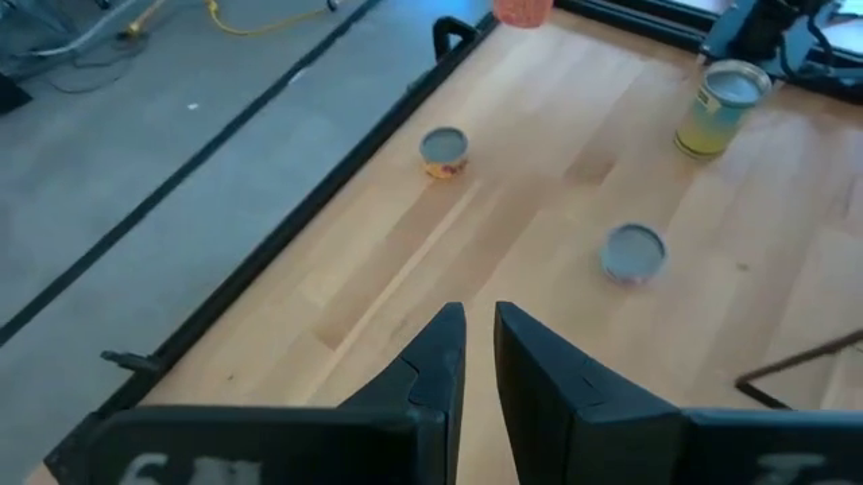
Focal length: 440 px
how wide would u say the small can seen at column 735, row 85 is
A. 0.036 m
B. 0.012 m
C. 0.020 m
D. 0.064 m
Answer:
D
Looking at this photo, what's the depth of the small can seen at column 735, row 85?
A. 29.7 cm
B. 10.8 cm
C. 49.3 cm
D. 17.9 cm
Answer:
C
